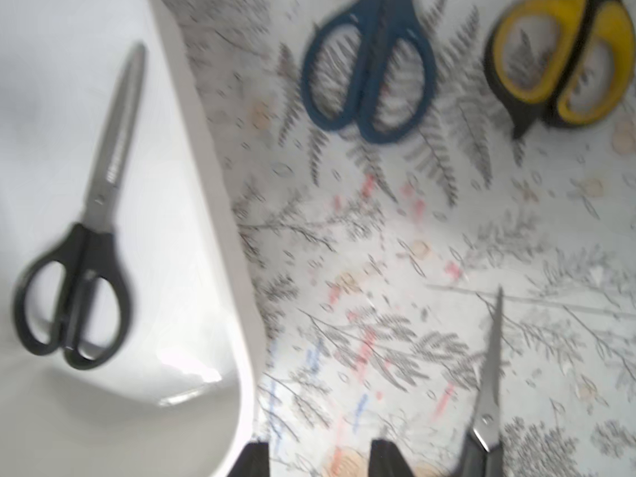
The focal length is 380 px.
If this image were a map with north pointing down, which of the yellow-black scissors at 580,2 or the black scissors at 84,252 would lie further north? the black scissors
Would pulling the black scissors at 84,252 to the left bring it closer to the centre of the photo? no
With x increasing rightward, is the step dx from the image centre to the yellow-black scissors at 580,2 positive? yes
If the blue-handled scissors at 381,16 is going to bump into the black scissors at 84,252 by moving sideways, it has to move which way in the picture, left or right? left
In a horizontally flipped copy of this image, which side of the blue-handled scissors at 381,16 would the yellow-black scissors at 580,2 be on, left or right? left
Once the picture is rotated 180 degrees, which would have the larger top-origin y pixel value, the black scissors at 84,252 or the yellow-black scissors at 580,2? the yellow-black scissors
